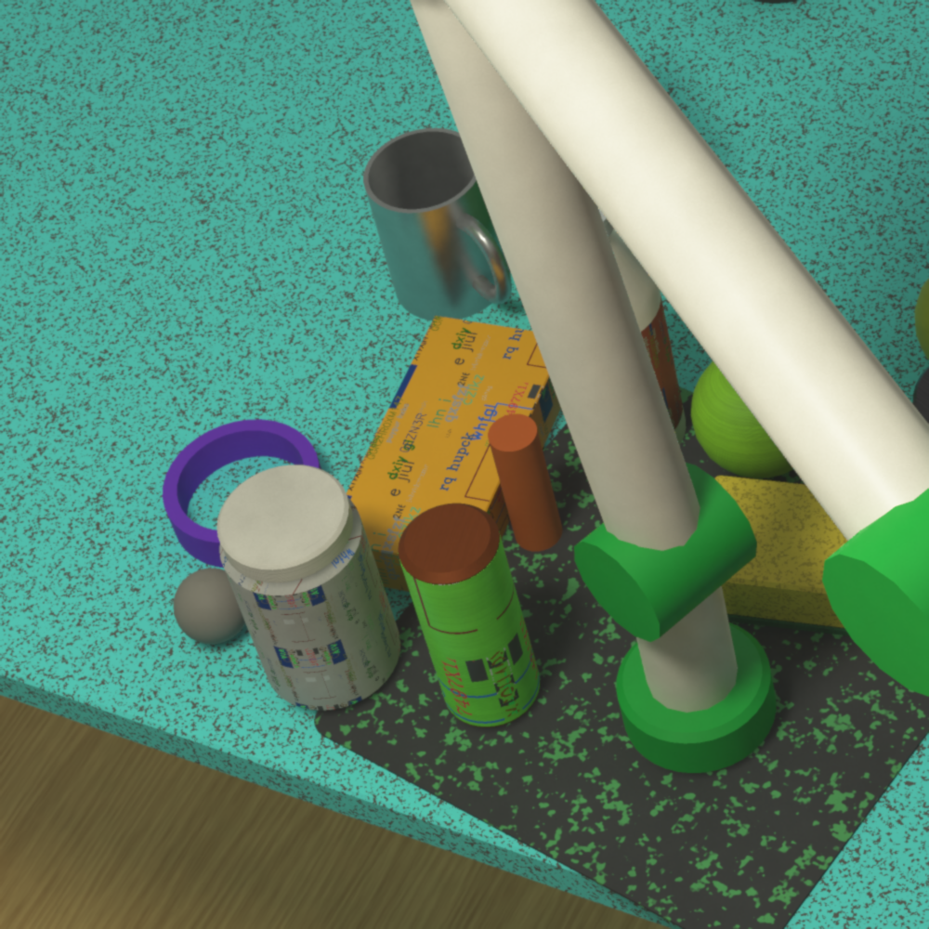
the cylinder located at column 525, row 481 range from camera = 1.7 m
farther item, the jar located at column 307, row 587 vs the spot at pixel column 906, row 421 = The jar located at column 307, row 587
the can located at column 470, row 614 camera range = 1.5 m
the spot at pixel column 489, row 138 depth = 1.3 m
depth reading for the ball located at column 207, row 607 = 1.7 m
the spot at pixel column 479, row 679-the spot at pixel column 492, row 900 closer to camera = The spot at pixel column 479, row 679
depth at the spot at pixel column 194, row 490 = 1.8 m
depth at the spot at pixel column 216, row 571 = 1.7 m
